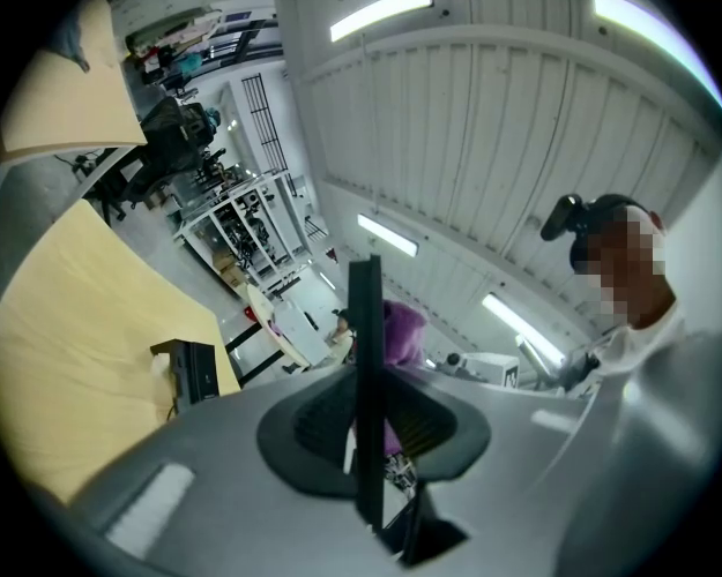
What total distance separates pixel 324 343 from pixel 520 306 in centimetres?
230.8

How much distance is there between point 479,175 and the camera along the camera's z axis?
49.32 inches

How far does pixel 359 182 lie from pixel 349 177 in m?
0.288

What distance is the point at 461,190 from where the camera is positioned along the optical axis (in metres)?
1.498

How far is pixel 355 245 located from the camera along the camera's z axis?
4.182 meters

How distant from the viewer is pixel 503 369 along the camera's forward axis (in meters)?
0.153

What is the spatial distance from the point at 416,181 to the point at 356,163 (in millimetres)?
1158

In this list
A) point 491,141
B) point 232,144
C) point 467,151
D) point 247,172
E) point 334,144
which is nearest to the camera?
point 491,141

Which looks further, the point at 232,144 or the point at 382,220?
the point at 232,144

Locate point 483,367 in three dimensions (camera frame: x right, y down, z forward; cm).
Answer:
(15.0, 9.9, 17.8)

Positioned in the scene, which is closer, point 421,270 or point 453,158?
point 453,158

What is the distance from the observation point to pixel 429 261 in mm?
2551

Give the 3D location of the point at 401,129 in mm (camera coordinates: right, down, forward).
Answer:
(448, -1785, 1508)

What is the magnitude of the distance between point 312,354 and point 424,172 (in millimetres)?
2320

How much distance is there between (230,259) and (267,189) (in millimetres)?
1275

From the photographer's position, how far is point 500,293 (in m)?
1.811

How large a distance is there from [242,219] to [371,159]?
211.3cm

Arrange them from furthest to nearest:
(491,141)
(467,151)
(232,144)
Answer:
(232,144), (467,151), (491,141)

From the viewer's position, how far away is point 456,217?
1.739m

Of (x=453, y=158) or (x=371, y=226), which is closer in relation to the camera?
(x=453, y=158)

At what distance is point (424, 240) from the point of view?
92.94 inches

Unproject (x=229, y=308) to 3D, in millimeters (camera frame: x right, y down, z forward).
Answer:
(-2192, 350, 2512)

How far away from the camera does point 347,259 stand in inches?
179.18
